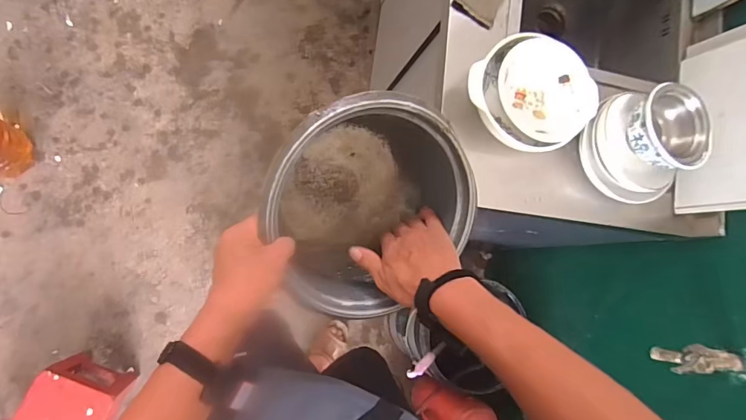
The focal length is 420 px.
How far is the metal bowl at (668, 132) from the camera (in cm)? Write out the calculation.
Endpoints: (669, 82), (669, 169)
True size ≈ 15.0 cm
Size in the image = 169 - 82 = 87 px
Distance from the camera = focal length · true size / size in the image = 420 · 15.0 / 87 = 72.4 cm
